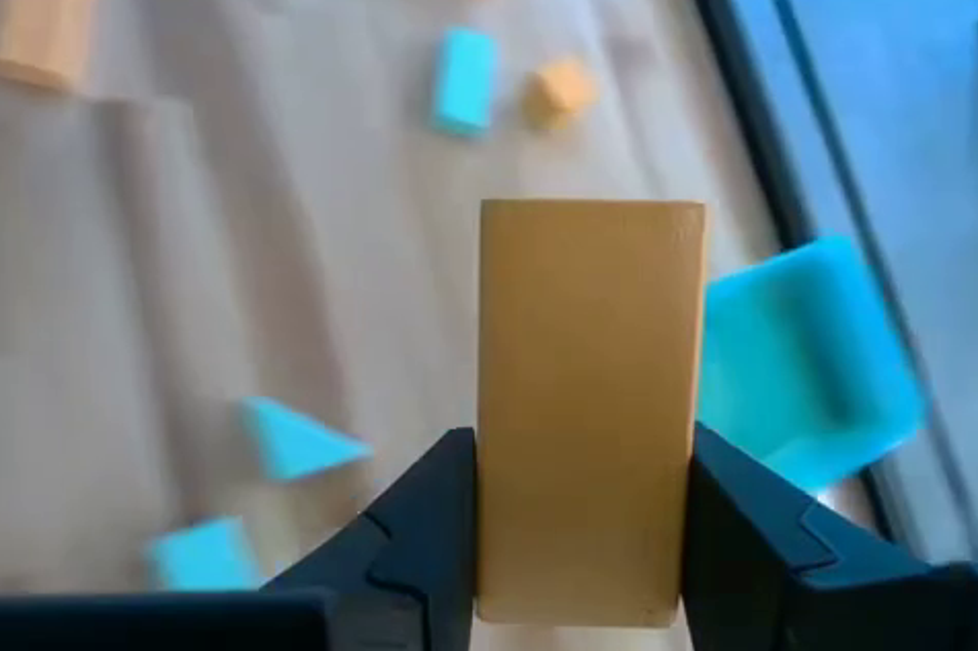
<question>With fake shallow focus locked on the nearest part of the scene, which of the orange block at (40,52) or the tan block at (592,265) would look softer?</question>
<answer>the orange block</answer>
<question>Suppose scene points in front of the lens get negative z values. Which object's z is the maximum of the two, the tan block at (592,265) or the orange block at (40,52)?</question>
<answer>the tan block</answer>
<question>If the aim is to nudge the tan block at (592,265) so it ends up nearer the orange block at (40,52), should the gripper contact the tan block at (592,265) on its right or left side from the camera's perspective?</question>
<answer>right</answer>
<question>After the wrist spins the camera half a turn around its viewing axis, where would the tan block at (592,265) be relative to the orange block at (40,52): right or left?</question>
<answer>left</answer>
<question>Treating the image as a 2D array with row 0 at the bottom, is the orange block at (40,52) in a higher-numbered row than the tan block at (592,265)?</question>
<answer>yes</answer>
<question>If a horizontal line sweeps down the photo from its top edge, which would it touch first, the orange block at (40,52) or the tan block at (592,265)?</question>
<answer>the orange block</answer>
